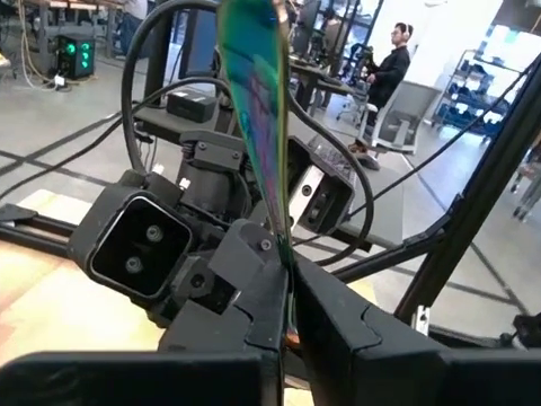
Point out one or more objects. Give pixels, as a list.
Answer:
- thin shiny packet [258, 107]

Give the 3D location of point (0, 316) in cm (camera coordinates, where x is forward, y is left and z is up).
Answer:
(47.2, 36.8, -15.4)

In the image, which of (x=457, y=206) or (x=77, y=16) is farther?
(x=77, y=16)

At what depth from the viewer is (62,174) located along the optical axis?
2376mm

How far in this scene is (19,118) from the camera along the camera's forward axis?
2893 mm

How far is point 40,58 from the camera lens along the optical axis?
3.66 m

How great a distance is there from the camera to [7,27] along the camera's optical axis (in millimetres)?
3469

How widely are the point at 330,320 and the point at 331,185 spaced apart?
157 millimetres

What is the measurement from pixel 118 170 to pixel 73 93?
1762 mm

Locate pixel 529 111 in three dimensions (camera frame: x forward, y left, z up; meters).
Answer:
(0.465, -0.320, 0.114)

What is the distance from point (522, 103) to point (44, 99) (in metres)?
3.94

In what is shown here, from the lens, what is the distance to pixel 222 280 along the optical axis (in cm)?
18.6

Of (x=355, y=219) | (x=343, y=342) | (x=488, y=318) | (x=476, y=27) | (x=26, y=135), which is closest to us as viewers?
(x=343, y=342)

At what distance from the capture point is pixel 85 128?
122.15 inches

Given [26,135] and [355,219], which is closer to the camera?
[355,219]

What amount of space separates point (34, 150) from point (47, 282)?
96.84 inches

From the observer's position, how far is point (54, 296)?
53.0 cm

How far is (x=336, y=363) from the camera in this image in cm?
6.8
